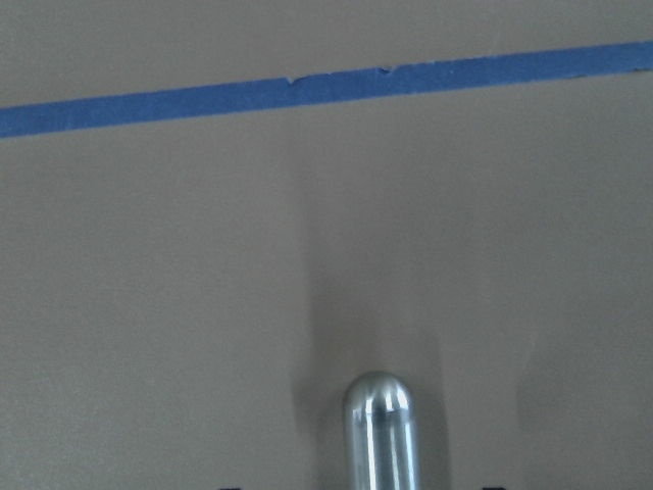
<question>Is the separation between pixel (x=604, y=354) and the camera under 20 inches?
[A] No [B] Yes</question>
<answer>[B]</answer>
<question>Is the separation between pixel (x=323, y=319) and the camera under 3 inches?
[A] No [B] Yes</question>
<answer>[A]</answer>
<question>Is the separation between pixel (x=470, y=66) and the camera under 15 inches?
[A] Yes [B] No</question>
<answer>[A]</answer>
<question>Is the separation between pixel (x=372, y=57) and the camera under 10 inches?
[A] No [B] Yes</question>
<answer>[B]</answer>
